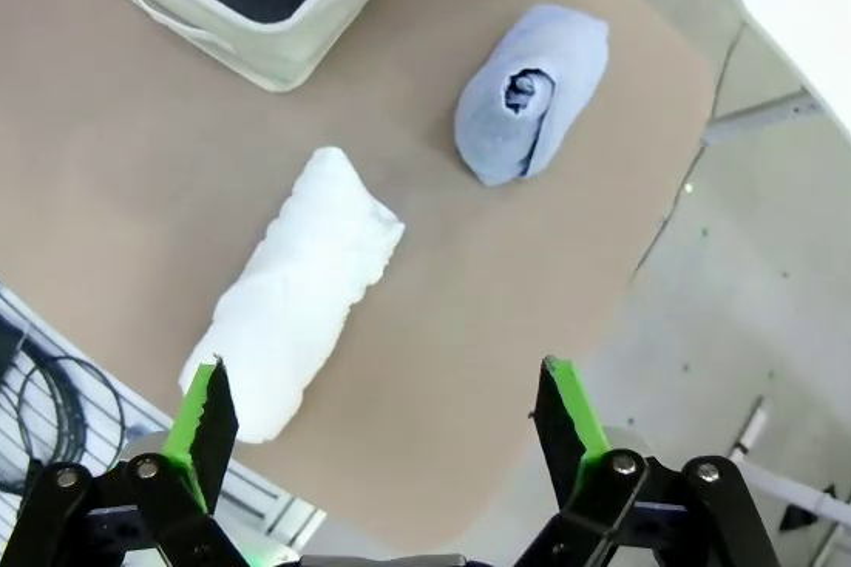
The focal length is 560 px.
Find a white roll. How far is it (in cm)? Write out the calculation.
Position in the image: (278, 320)
Edge pixels: (245, 267), (342, 327)
Size in the image = √((342 - 245)² + (327 - 267)²) = 114 px
Actual size ≈ 8.4 cm
Depth = focal length × actual size / size in the image = 560 × 8.4 / 114 = 41.3 cm
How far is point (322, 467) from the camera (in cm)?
45.0
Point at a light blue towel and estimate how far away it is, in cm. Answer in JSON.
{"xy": [525, 96], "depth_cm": 31.2}
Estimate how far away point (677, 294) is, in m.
1.530
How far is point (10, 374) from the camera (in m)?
0.530
